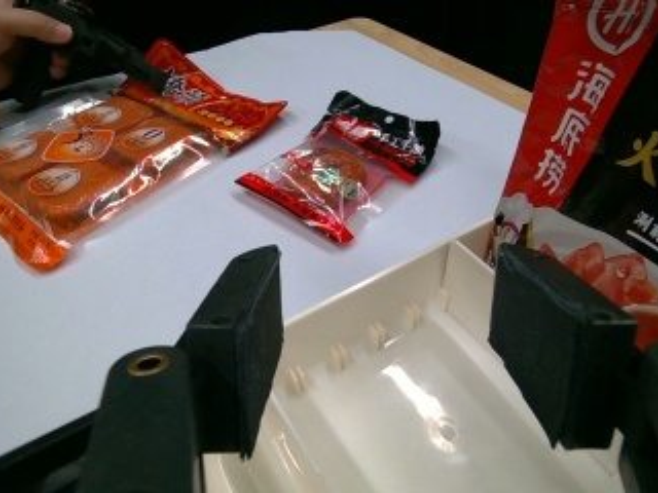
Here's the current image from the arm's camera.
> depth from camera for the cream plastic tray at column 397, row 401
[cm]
23.1 cm
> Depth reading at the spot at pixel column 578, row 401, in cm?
6.9 cm
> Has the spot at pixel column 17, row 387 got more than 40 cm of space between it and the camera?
nope
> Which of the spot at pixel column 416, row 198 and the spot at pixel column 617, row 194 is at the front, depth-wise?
the spot at pixel column 617, row 194
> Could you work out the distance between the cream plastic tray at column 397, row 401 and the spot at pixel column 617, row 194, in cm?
14.2 cm
